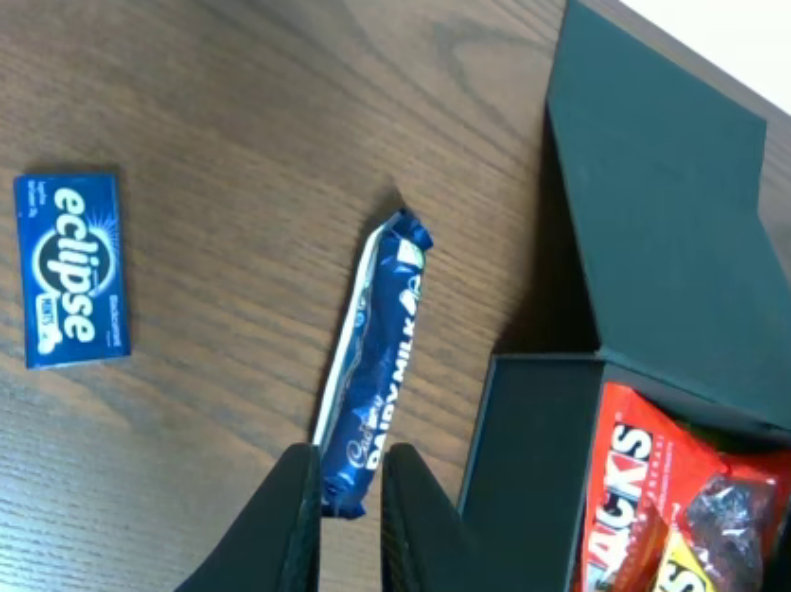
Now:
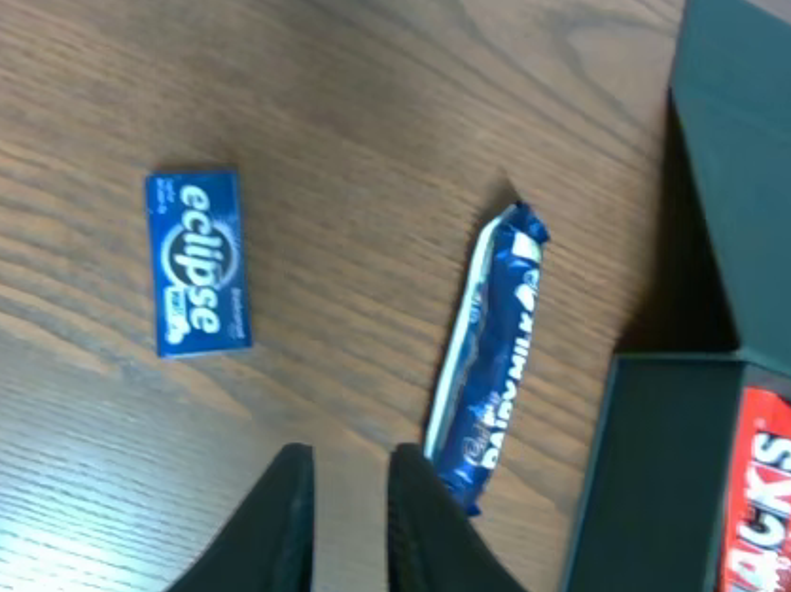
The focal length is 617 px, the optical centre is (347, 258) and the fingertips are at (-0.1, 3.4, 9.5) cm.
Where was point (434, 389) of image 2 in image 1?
[320, 394]
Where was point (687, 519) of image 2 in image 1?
[552, 508]
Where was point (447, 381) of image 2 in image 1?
[333, 385]
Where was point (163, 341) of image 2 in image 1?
[33, 351]
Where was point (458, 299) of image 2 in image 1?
[345, 305]
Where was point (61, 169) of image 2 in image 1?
out of view
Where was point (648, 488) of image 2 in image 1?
[519, 481]
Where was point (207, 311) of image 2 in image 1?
[81, 318]
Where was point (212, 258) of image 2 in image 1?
[88, 264]
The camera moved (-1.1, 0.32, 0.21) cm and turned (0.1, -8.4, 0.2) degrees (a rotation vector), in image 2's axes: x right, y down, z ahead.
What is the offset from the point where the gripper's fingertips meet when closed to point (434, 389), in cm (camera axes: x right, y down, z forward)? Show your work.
In image 1: (320, 394)
Lens distortion: small
With the camera's turn undone = (320, 394) rotated by (-0.1, 8.4, -0.2) degrees = (411, 396)
Shift in x = 411 - 434 = -23 px
Pixels from centre = 411 - 347 = 64 px
Depth = (focal length * move right - pixels from centre * move ahead) / shift = (617 * (-1.1) - 64 * 0.21) / (-23) = (-678.7 - 13.44) / (-23) = -692.14 / (-23) = 30.1 cm
Right of the camera = (x - centre x) * depth / focal length = (434 - 347) * 30.1 / 617 = 4.2 cm
Down from the camera = (y - centre y) * depth / focal length = (389 - 258) * 30.1 / 617 = 6.4 cm
Offset = (right, down, depth) - fingertips = (4.2, 6.4, 30.1) - (-0.1, 3.4, 9.5) = (4.3, 3.0, 20.6) cm
Would the fingertips close on that exact spot? no
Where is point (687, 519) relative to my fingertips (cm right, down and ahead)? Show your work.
In image 1: (552, 508)
Lens distortion: small, but the point shifts too little to triangulate reliably
Depth ~ 25.3 cm
Right of the camera ~ 14.1 cm
Down from the camera ~ 10.9 cm
Offset = (right, down, depth) - fingertips = (14.1, 10.9, 25.3) - (-0.1, 3.4, 9.5) = (14.2, 7.5, 15.8) cm
Would the fingertips close on that exact spot? no
